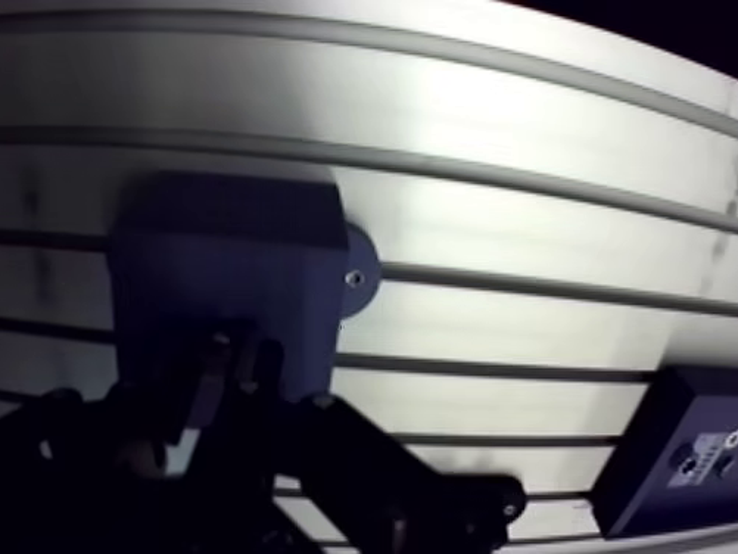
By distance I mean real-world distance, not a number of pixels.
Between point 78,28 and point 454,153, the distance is 16.6 cm.
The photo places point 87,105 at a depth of 20.4 cm.
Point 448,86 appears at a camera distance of 21.8 cm.
